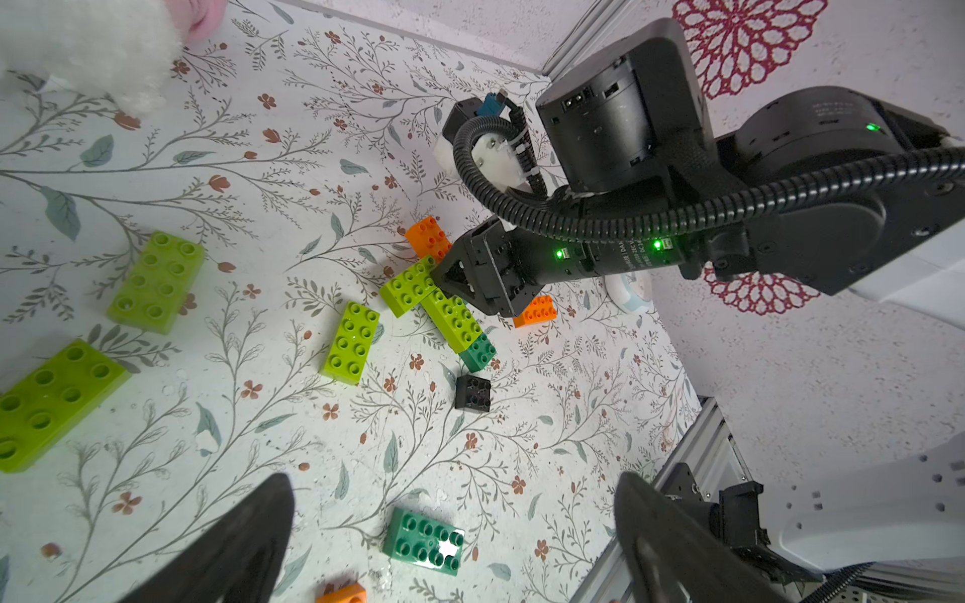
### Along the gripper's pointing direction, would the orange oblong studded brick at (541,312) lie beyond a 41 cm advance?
no

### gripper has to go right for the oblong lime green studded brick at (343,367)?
no

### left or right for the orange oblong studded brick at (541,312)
right

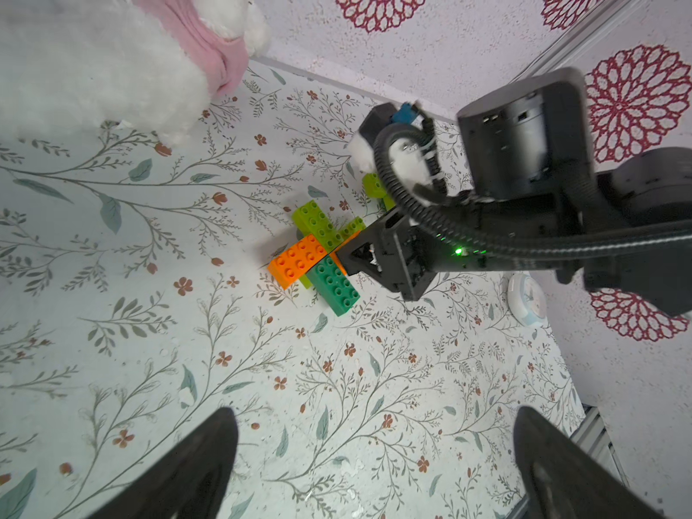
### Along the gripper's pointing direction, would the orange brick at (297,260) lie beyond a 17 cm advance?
yes

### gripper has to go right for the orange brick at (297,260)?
no

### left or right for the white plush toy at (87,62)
left

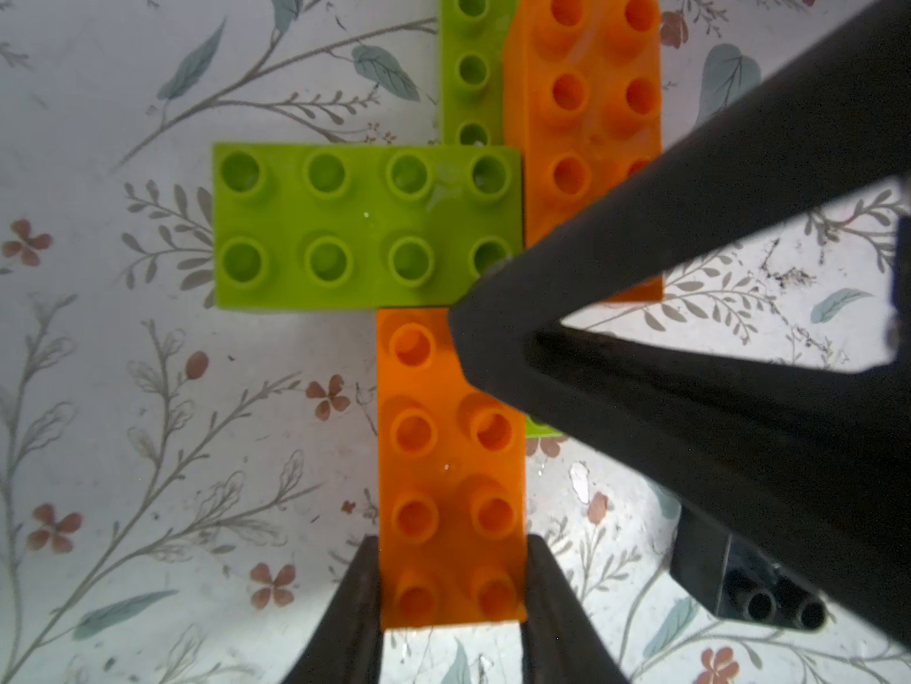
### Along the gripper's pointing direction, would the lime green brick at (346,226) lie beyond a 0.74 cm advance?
yes

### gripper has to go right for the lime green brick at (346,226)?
no

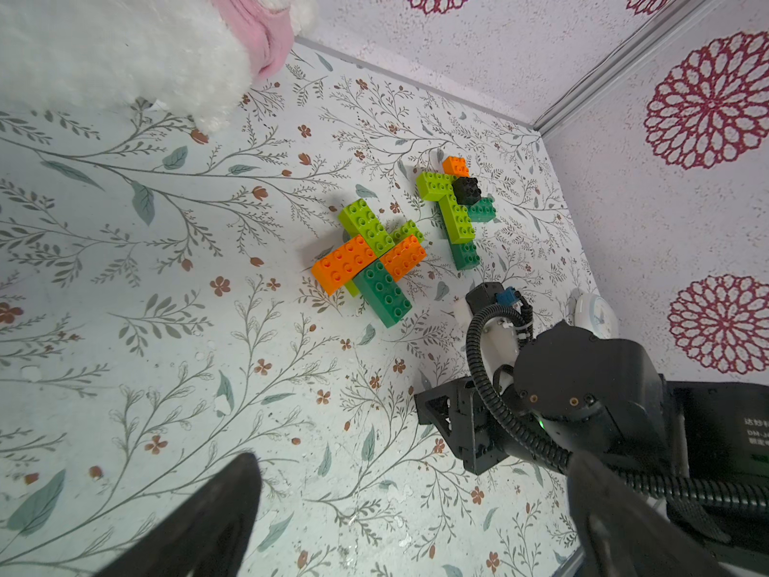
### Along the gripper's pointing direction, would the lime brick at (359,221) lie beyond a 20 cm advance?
yes

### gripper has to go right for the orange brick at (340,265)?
no

